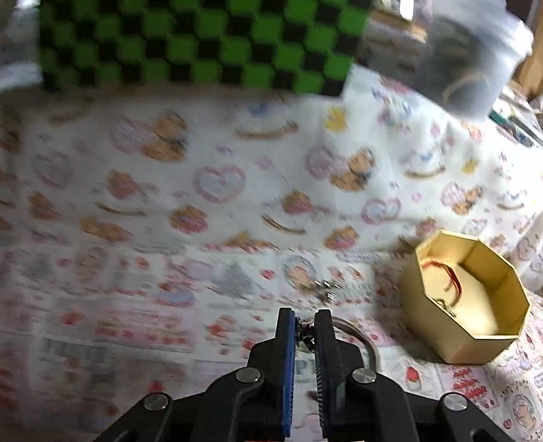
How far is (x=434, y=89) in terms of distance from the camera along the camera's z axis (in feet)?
0.659

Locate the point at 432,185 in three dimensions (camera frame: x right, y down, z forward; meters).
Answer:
(0.136, -0.032, 0.226)

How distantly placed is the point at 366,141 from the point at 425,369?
17.5 cm

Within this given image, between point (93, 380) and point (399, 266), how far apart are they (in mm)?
271

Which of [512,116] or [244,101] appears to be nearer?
[244,101]

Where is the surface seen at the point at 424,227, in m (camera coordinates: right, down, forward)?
(0.146, 0.004, 0.259)

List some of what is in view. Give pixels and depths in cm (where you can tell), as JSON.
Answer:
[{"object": "silver bangle", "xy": [362, 337]}, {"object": "small silver trinket", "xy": [327, 290], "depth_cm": 23.1}, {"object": "gold octagonal box", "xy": [467, 304], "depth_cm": 23.0}]

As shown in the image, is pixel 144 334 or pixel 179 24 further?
pixel 144 334

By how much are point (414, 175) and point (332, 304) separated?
12.2 cm

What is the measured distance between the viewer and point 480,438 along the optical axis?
0.044 meters

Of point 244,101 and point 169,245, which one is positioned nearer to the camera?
point 244,101

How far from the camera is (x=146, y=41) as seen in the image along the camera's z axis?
0.117m

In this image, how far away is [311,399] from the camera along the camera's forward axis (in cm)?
16.3

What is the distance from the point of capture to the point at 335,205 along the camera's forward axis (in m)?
0.230

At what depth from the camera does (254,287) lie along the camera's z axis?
22.2 centimetres

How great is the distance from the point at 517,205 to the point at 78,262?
42.7cm

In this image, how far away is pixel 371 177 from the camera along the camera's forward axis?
0.214 metres

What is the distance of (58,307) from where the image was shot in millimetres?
173
